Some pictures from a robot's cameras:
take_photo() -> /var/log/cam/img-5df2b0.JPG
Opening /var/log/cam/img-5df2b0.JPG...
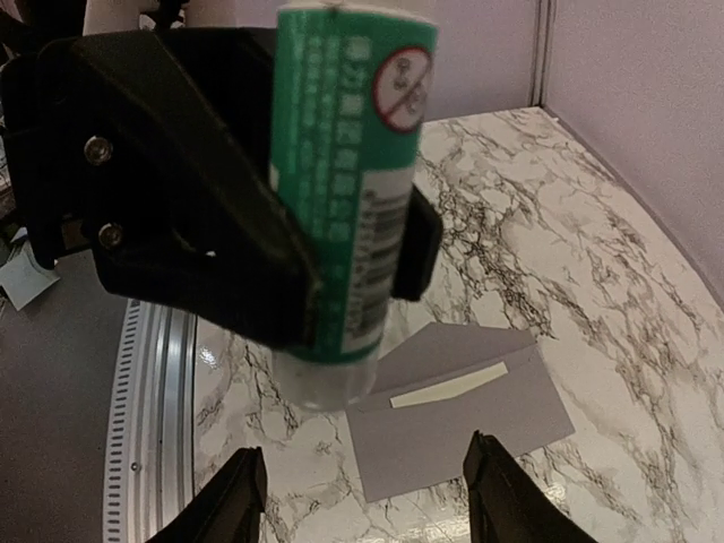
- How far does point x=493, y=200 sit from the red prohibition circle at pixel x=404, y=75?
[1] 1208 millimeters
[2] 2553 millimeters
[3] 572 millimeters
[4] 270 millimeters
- 3
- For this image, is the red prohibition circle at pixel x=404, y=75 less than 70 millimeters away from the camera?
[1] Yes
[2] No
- 1
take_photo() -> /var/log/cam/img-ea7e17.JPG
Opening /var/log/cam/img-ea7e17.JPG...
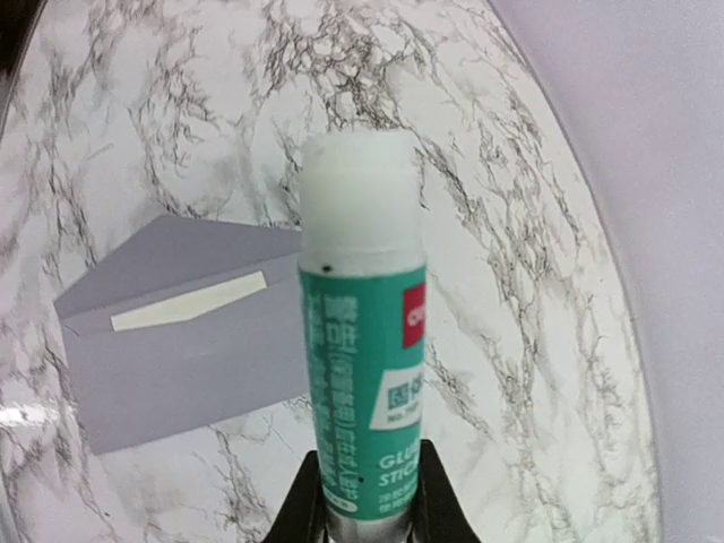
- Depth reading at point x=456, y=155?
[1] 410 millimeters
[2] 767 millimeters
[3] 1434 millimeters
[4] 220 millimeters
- 1
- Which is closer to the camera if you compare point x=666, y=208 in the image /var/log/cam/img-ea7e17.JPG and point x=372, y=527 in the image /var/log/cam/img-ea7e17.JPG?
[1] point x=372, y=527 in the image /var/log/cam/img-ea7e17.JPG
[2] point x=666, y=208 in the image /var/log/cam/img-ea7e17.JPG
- 1
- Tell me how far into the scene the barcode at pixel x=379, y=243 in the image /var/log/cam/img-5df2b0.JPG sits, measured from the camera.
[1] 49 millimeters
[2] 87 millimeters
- 1
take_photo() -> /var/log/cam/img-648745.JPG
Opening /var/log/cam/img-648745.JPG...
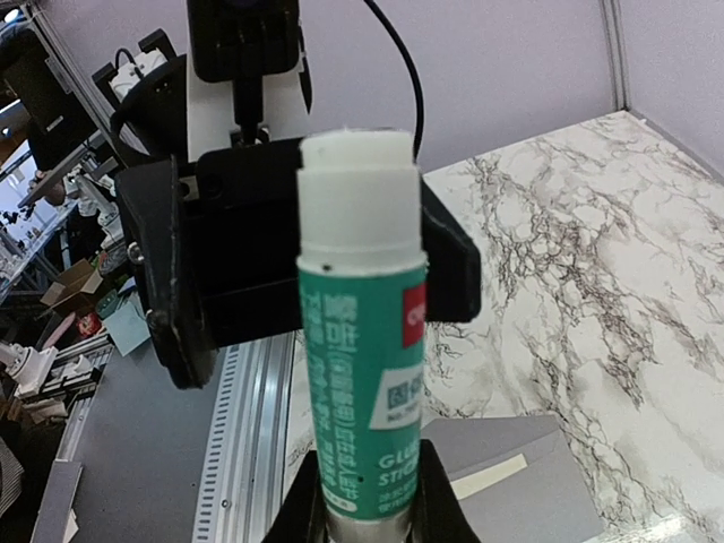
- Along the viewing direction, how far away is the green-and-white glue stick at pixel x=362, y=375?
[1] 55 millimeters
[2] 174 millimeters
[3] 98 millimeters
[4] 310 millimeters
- 1
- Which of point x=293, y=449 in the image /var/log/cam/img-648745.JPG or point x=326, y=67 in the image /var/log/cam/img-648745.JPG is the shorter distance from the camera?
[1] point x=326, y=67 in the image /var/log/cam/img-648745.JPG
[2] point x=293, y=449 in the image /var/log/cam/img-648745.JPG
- 2
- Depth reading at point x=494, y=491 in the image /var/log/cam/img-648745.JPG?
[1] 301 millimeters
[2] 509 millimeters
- 1
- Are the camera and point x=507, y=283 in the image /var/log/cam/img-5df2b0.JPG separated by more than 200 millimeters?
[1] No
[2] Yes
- 2
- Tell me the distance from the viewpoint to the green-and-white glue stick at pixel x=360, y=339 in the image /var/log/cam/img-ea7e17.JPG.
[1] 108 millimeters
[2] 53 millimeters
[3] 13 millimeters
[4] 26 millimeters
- 2
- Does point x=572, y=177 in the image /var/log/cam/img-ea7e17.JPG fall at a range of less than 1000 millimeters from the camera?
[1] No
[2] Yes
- 2
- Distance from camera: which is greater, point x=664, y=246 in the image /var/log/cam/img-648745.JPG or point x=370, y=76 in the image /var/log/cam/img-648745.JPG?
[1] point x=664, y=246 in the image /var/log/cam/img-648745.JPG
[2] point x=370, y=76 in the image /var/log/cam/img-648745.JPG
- 2
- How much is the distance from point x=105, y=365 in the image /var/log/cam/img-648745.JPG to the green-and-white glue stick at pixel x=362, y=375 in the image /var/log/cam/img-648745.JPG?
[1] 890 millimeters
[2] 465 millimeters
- 1
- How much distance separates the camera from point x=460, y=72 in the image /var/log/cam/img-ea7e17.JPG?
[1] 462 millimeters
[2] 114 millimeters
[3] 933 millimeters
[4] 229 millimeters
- 1
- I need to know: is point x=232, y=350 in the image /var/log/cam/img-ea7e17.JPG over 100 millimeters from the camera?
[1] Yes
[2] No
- 1
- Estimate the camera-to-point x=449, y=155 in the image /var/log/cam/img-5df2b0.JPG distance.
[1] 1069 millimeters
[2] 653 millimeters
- 2
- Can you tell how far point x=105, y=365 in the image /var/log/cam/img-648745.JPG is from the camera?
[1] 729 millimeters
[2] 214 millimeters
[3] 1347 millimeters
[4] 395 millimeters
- 1
